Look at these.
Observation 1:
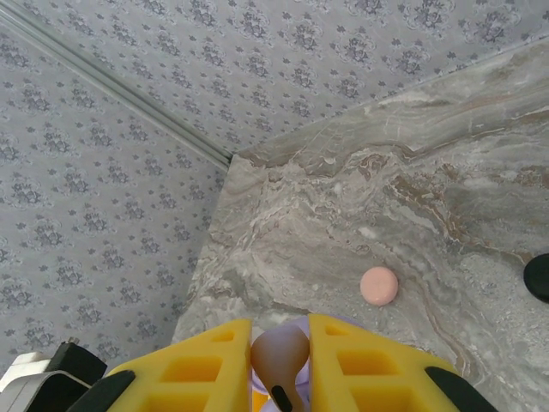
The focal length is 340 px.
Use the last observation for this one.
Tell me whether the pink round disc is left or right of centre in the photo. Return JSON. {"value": "right"}
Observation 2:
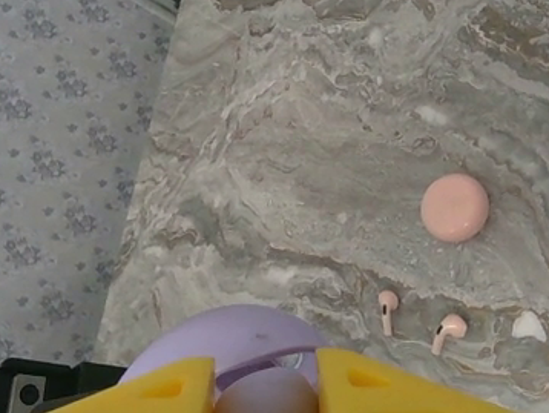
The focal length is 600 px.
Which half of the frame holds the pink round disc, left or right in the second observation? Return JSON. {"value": "right"}
